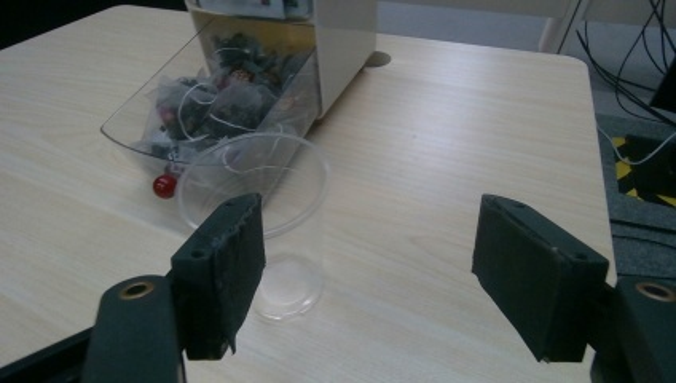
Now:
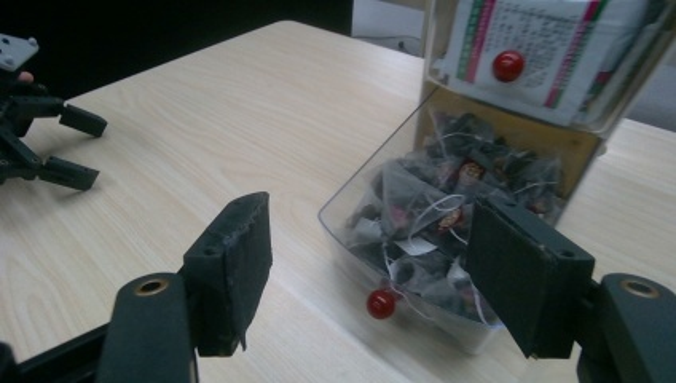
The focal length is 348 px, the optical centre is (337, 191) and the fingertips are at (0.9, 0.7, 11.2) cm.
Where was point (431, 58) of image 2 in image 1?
out of view
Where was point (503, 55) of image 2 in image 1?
out of view
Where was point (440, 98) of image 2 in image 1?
[216, 25]
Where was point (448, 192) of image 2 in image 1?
[217, 93]
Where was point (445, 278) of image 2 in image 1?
[209, 150]
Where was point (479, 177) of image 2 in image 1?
[249, 80]
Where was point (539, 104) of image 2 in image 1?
[259, 3]
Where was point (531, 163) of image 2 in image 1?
[289, 62]
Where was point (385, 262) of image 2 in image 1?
[170, 156]
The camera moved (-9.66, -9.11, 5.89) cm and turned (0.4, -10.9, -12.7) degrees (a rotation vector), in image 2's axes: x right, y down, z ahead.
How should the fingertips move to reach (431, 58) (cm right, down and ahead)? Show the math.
Match in image 1: out of view, so can't triangulate
Depth by eye ≈ 24.2 cm
Right of the camera = (x - centre x) * depth / focal length = (431 - 337) * 24.2 / 348 = 6.5 cm
Down from the camera = (y - centre y) * depth / focal length = (58 - 191) * 24.2 / 348 = -9.2 cm
From the fingertips = (right, down, depth) - fingertips = (6.5, -9.2, 24.2) - (0.9, 0.7, 11.2) = (5.6, -9.9, 13.0) cm
Between the fingers? no
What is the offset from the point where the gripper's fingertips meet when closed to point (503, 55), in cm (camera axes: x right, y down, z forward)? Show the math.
Match in image 1: out of view, so can't triangulate
Depth by eye ≈ 19.2 cm
Right of the camera = (x - centre x) * depth / focal length = (503 - 337) * 19.2 / 348 = 9.2 cm
Down from the camera = (y - centre y) * depth / focal length = (55 - 191) * 19.2 / 348 = -7.5 cm
From the fingertips = (right, down, depth) - fingertips = (9.2, -7.5, 19.2) - (0.9, 0.7, 11.2) = (8.3, -8.2, 8.0) cm
Between the fingers? no
